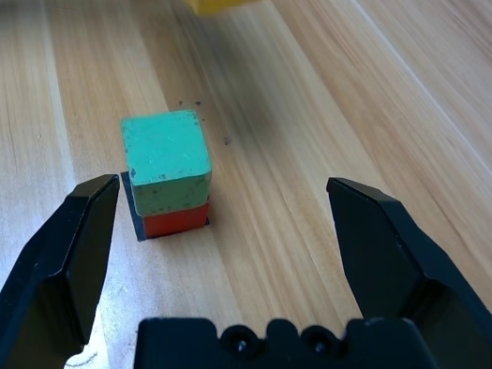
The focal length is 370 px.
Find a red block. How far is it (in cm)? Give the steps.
Position in the image: (192, 218)
Endpoints: (144, 229), (206, 214)
Size in pixels = √((206 − 144)² + (229 − 214)²) = 64 px
Real size ≈ 3.9 cm
Distance = focal length × real size / size in pixels = 370 × 3.9 / 64 = 22.5 cm
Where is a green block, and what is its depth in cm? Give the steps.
Position in the image: (170, 166)
Endpoints: (160, 114), (177, 210)
Size in pixels = √((177 − 160)² + (210 − 114)²) = 97 px
Real size ≈ 5.4 cm
Distance = focal length × real size / size in pixels = 370 × 5.4 / 97 = 20.6 cm
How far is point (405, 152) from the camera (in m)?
0.279
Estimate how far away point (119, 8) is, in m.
0.345
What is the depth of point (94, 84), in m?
0.297
